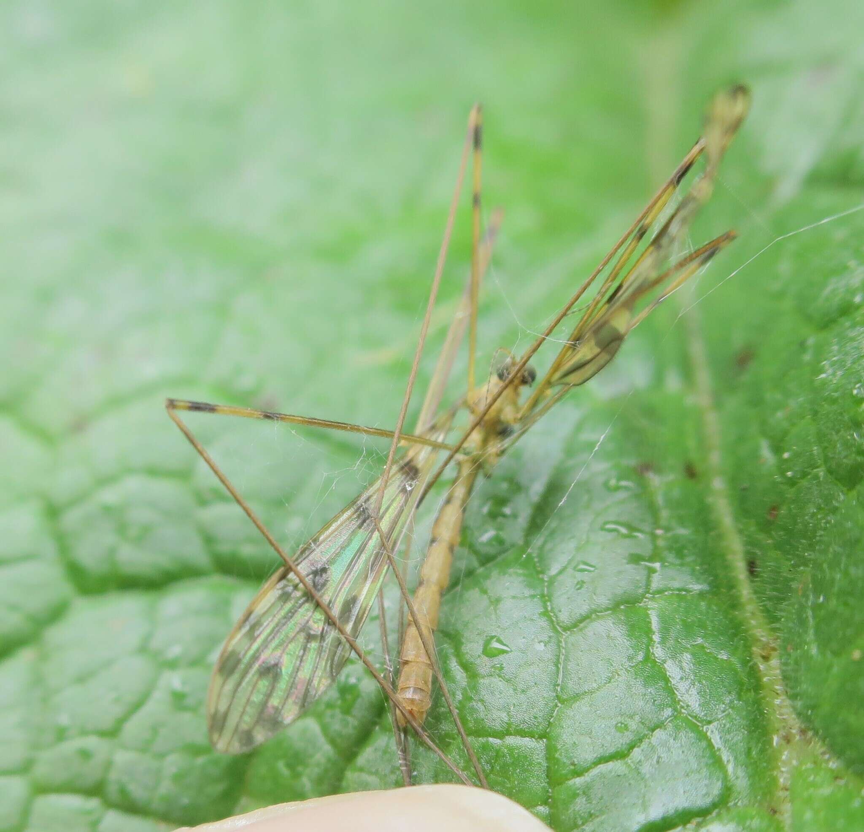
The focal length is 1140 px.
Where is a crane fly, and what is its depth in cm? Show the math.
Location: (384, 510)
Edge pixels: (218, 749), (736, 85)
Size in the image = √((736 - 218)² + (749 - 85)²) = 842 px
Actual size ≈ 2.4 cm
Depth = focal length · actual size / size in the image = 1140 · 2.4 / 842 = 3.2 cm
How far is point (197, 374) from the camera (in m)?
0.041
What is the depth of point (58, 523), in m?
0.038
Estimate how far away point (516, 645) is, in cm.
3.2
